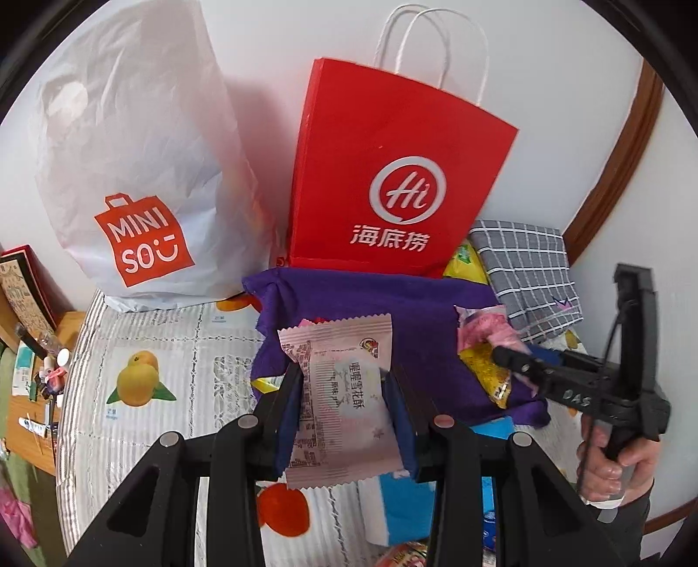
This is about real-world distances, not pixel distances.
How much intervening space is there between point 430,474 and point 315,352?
71 mm

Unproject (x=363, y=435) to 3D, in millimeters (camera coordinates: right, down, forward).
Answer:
(8, 53, 98)

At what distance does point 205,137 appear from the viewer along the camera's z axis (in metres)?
0.151

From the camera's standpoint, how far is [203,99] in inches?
5.29

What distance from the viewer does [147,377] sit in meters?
0.217

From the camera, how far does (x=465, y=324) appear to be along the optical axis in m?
0.335

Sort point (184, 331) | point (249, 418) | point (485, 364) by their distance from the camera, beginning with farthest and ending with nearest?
point (485, 364)
point (184, 331)
point (249, 418)

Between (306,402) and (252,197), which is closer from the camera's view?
(306,402)

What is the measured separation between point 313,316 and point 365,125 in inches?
8.41

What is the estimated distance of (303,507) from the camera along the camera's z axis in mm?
180

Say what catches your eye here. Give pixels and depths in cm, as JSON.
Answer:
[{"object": "pale pink snowflake-pastry packet", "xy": [343, 393], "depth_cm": 10.4}, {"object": "red Haidilao paper bag", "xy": [393, 175], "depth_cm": 23.9}, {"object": "white Miniso bag", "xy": [135, 153], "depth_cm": 12.5}]

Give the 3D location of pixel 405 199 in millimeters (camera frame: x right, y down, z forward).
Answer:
(65, -108, 263)

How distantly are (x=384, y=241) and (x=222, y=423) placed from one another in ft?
0.855

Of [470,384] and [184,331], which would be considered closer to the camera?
[184,331]

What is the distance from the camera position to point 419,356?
30.9 cm

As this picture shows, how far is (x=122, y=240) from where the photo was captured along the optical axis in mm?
187

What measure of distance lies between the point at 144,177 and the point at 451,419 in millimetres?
238

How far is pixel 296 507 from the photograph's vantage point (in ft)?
0.586
